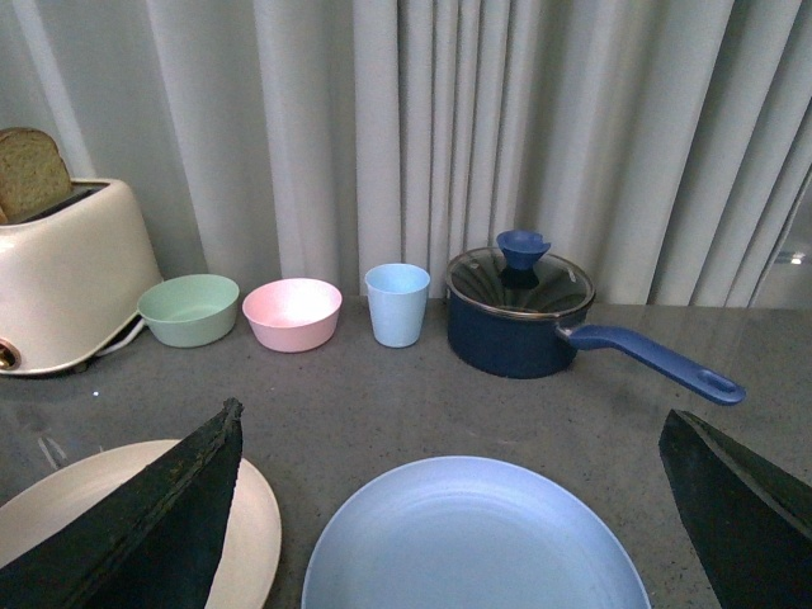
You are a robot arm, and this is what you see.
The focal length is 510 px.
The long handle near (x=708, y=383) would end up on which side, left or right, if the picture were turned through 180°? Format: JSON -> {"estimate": "left"}
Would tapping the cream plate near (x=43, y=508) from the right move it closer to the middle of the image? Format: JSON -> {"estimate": "no"}
